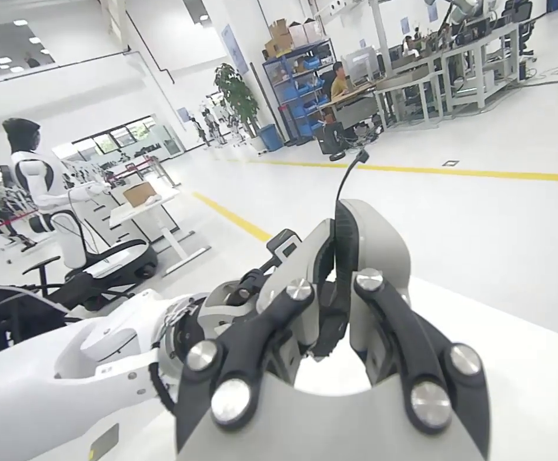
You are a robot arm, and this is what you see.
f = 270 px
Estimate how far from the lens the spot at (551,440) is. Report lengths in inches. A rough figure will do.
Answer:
10 in.
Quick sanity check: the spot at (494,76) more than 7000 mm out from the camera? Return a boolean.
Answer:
False
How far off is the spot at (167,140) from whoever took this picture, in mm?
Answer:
7494 mm.
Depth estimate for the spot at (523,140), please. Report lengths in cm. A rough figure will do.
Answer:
190 cm.
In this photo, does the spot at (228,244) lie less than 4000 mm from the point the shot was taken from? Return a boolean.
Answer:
True
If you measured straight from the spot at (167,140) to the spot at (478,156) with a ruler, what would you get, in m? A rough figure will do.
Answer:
7.35 m.
